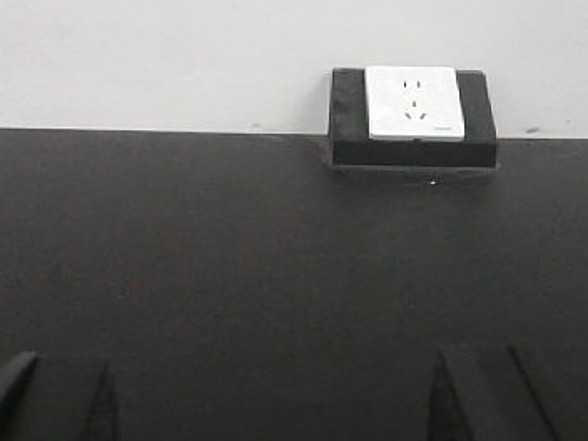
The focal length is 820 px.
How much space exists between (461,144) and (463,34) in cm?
11.6

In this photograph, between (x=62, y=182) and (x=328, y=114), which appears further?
(x=328, y=114)

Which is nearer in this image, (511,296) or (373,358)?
(373,358)

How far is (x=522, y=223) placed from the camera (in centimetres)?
62.7

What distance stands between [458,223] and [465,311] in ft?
0.433

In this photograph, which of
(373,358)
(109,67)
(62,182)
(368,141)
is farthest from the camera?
(109,67)

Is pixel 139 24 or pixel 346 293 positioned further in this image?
pixel 139 24

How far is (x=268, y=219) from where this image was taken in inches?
24.36

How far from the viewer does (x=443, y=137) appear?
72.4cm

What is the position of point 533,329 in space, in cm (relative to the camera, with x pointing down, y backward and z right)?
(6.4, -48.8, 13.9)

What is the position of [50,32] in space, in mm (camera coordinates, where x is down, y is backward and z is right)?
(-174, -755, -225)

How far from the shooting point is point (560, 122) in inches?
31.86

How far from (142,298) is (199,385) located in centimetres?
9.9

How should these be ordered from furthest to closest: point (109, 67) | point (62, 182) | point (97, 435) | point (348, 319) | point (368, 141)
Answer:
point (109, 67) → point (368, 141) → point (62, 182) → point (348, 319) → point (97, 435)

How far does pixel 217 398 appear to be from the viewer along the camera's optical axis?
41.7 centimetres

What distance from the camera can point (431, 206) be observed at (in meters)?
0.649

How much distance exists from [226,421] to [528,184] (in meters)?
0.399

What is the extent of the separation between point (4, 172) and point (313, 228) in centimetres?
27.2

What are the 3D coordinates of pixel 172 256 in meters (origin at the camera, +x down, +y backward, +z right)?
(0.025, -0.558, -0.083)

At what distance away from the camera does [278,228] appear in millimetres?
604

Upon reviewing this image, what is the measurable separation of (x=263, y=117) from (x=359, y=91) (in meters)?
0.102

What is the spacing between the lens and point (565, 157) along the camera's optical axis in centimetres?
76.3

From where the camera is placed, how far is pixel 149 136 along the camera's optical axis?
781mm
